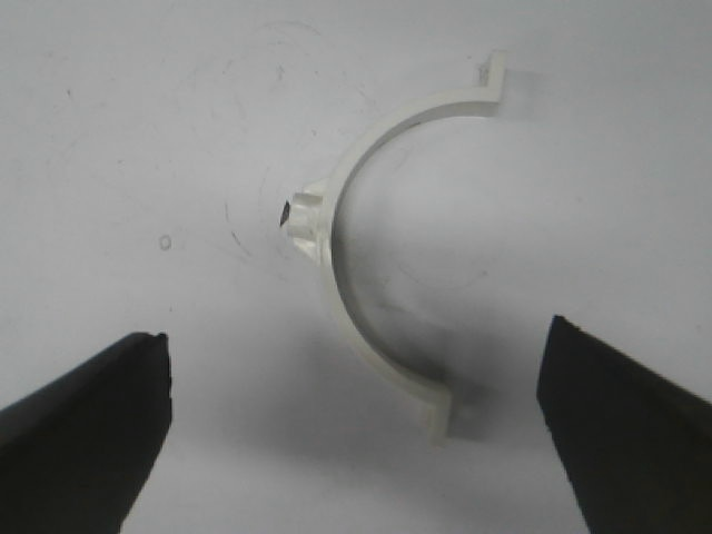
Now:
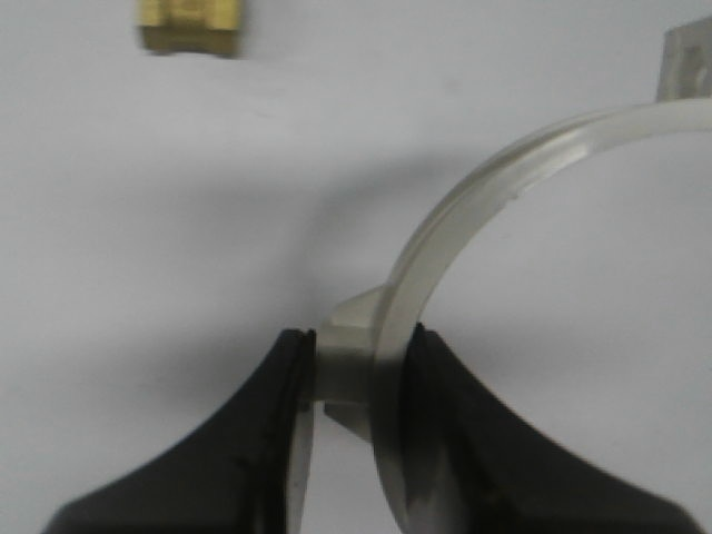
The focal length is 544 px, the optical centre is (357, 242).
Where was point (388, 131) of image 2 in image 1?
out of view
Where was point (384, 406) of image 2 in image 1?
moved
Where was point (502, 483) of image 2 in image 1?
on the gripper
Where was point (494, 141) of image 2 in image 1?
out of view
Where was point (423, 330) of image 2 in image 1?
on the gripper
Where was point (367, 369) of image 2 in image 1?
moved
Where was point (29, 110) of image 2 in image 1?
[622, 64]
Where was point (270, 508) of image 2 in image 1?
on the gripper
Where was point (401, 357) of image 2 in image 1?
moved
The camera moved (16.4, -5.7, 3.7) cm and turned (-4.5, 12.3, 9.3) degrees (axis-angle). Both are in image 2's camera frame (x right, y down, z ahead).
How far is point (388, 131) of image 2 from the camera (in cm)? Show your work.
Same point in image 1: out of view, so can't triangulate
Depth: about 22.7 cm
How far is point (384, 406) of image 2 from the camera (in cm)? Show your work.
Same point in image 1: it moved, so can't triangulate
Depth: about 11.6 cm
